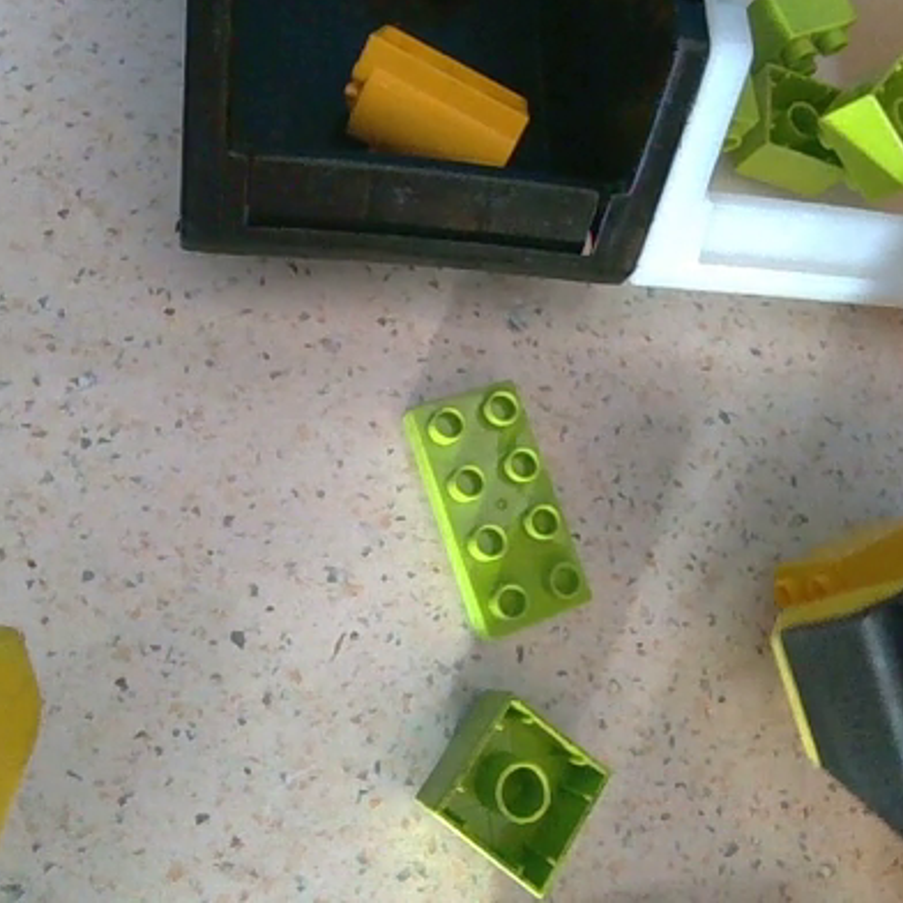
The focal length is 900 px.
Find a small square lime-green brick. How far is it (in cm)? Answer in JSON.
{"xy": [517, 788], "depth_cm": 21.0}
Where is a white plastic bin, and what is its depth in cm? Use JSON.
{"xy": [830, 247], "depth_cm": 25.7}
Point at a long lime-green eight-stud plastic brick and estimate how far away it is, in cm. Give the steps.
Location: (498, 505)
Opposite edges: (457, 397), (535, 623)
Size in the image = sqrt((535 - 457)^2 + (623 - 397)^2) = 239 px
Actual size ≈ 6.2 cm
Distance from the camera = focal length * actual size / size in the image = 900 * 6.2 / 239 = 23.3 cm
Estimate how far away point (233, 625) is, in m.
0.219
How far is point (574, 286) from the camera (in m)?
0.275
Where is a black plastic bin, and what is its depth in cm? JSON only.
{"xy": [415, 224], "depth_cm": 22.8}
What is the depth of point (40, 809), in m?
0.196
